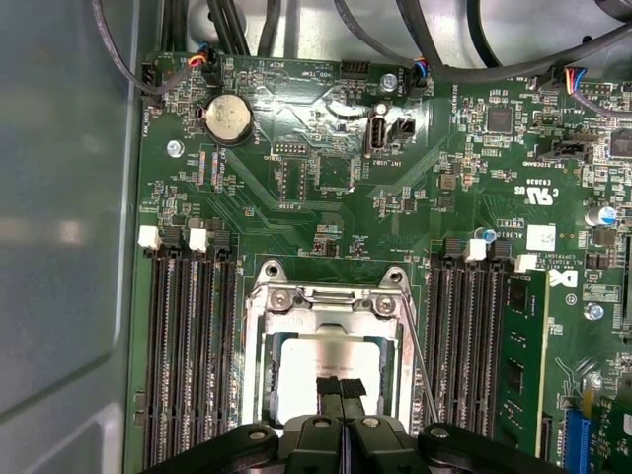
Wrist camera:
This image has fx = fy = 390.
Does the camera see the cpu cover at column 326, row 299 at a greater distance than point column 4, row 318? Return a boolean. true
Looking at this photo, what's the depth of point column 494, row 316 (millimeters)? Close to 173 millimeters.
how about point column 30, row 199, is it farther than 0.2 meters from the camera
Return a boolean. false
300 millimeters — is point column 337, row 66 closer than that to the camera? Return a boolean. true
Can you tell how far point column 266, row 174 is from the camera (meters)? The camera is 0.176 meters from point column 266, row 174.
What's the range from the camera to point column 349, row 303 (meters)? It's 0.171 meters away.
